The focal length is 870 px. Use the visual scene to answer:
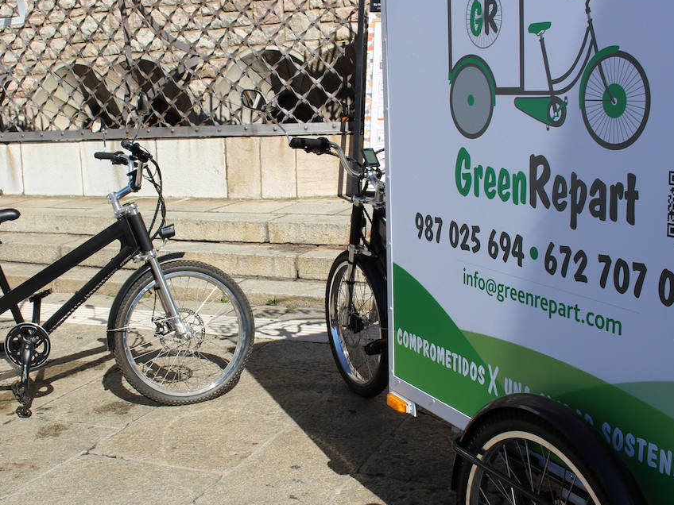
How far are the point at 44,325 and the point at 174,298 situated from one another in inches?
26.8

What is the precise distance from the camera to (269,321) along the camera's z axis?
5.94 m

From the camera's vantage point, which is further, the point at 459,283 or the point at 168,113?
the point at 168,113

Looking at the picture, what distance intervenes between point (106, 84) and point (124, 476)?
6.85 m

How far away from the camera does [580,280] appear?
2243 millimetres

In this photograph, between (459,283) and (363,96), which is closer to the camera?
(459,283)

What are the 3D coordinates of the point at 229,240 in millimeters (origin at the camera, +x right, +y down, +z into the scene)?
(-940, -100, 7519)

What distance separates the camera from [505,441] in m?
2.38

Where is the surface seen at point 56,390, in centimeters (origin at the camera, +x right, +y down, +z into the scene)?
(-155, 76, 471)

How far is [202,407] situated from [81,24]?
6.24 metres

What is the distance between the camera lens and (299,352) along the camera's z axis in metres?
5.25

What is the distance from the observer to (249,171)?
342 inches

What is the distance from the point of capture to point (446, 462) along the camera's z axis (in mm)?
3644

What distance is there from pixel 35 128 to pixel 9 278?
3.90m

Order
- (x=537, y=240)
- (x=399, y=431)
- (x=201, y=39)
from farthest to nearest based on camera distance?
1. (x=201, y=39)
2. (x=399, y=431)
3. (x=537, y=240)

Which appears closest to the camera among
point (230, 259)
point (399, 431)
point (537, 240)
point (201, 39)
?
point (537, 240)

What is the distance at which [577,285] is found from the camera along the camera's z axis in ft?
7.40

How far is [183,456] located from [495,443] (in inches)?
71.3

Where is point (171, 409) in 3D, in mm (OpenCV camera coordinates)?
(-844, 799, 4376)

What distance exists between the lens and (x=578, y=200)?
2.21 m

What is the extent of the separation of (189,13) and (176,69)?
80.0 inches

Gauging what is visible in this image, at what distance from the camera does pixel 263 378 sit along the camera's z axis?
15.8 feet

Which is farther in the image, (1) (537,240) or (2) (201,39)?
(2) (201,39)
